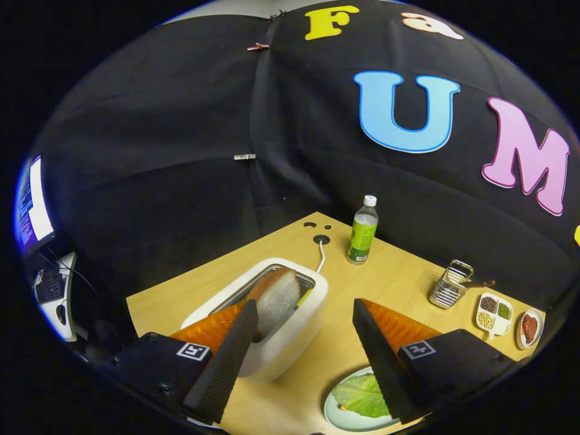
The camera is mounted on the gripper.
- Check whether the distance from the camera to the point at (x=277, y=99) exceeds 0.3 m. Yes or no?
- yes
- How much farther than the toaster near (x=280, y=338) is the point at (x=405, y=209) from the camera, in m?
- I'd say 0.385 m.
- What is the distance between the camera and the point at (x=329, y=202), in m?
- 0.777 m or so.
- Depth of the point at (x=381, y=257) from the viewer, in m?
- The point at (x=381, y=257) sits about 0.542 m away.
- How far apart, point to point, are the toaster near (x=280, y=338) and the point at (x=277, y=99), in m?
- Just about 0.927 m.
